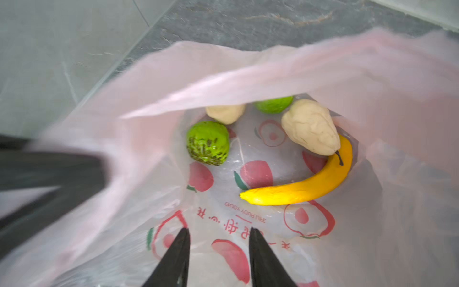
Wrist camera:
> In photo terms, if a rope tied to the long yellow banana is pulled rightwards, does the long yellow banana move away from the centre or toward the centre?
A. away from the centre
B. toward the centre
A
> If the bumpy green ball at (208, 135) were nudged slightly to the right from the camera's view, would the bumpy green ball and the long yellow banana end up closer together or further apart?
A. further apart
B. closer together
B
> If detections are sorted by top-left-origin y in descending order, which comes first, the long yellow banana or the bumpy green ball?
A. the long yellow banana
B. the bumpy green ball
A
